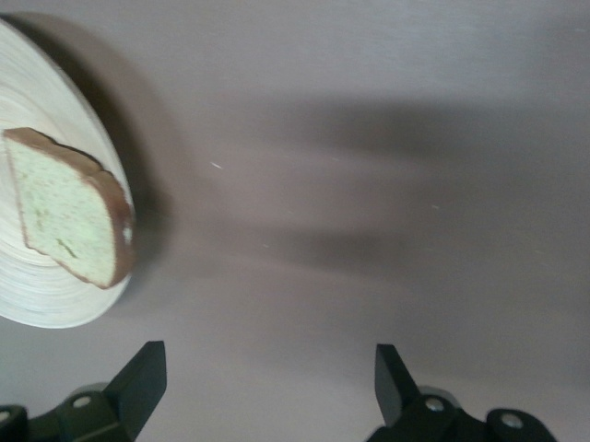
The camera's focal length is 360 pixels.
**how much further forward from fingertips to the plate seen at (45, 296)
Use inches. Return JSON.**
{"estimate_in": 8.0}

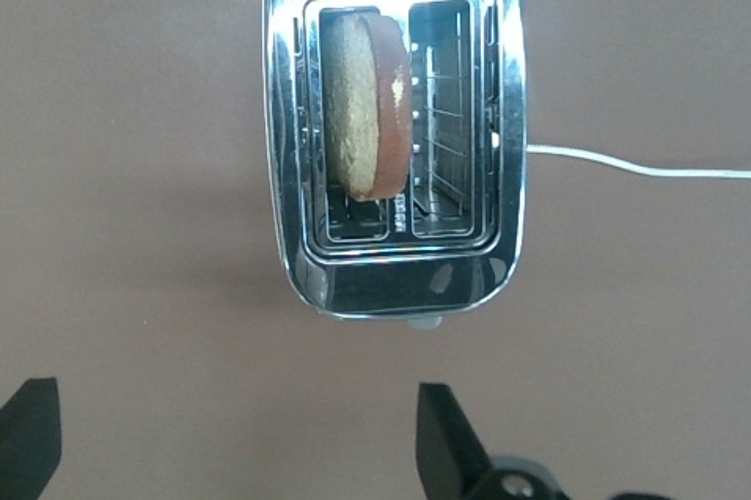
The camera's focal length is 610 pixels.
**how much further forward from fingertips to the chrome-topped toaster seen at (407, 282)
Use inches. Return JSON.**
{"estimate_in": 8.1}

